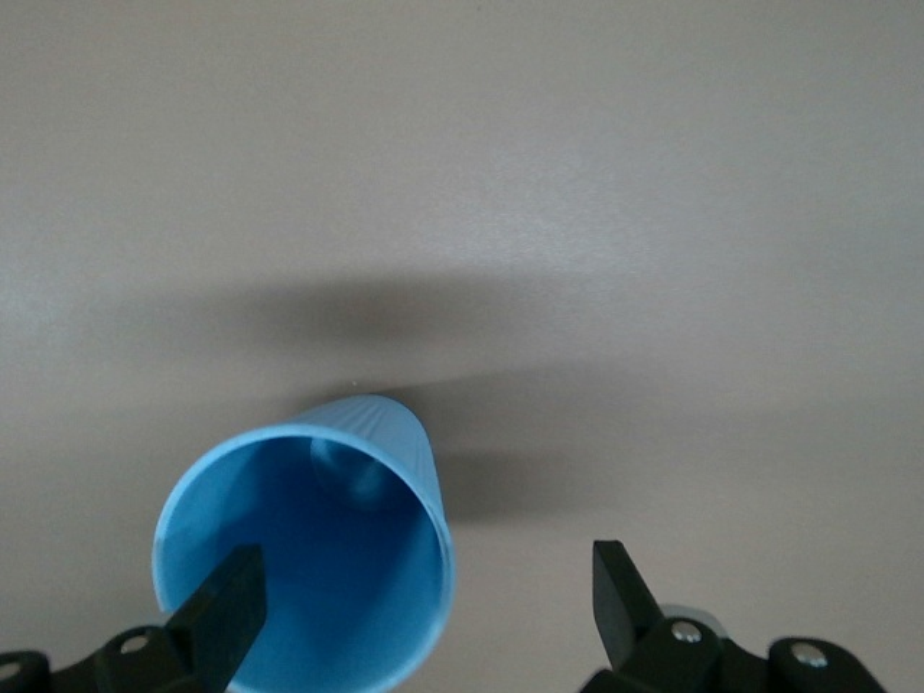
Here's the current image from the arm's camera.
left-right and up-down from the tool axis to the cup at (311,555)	left: 0.049m, down: 0.027m
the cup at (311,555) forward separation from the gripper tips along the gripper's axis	0.052m
